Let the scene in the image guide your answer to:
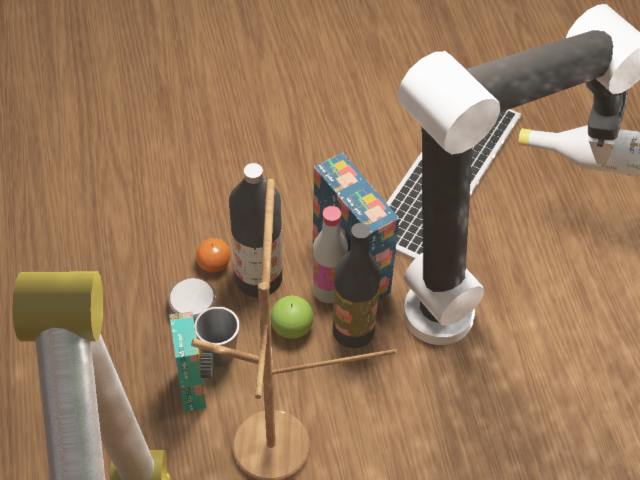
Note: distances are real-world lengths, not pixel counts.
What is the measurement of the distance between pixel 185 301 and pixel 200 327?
0.091 meters

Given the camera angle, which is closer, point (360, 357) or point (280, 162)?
point (360, 357)

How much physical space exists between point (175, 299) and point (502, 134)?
2.475 ft

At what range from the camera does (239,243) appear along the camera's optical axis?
1949mm

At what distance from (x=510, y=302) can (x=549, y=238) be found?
0.560 ft

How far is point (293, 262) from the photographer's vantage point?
2116 millimetres

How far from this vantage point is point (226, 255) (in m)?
2.069

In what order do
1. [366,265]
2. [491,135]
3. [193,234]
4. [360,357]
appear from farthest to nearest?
[491,135] > [193,234] > [366,265] > [360,357]

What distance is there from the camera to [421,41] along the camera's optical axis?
246.4 centimetres

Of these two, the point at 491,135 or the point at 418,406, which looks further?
the point at 491,135

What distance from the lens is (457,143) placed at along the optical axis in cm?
153.1

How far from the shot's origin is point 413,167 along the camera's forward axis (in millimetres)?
2237

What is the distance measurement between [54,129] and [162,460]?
2.797ft

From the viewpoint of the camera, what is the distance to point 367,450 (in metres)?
1.893

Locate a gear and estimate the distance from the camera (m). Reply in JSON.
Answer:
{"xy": [206, 366], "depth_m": 1.656}

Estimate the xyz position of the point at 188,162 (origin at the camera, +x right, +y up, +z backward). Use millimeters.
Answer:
(-262, 154, -2254)

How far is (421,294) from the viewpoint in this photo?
1.950m

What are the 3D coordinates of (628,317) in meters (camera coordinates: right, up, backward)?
(0.561, -0.141, -2.055)
